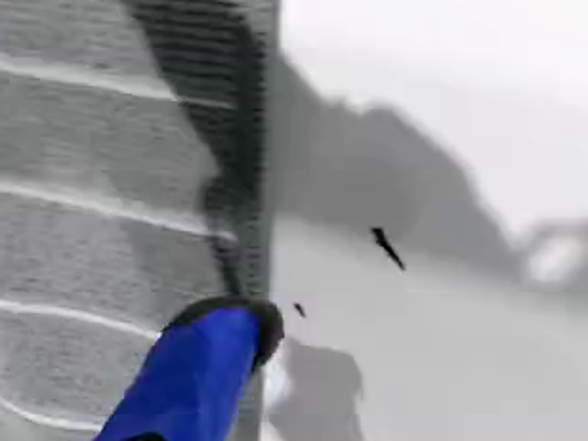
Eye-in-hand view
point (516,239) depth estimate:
0.13 m
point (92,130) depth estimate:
0.15 m
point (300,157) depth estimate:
0.14 m
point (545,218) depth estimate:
0.13 m
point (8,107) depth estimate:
0.15 m
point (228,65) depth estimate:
0.14 m
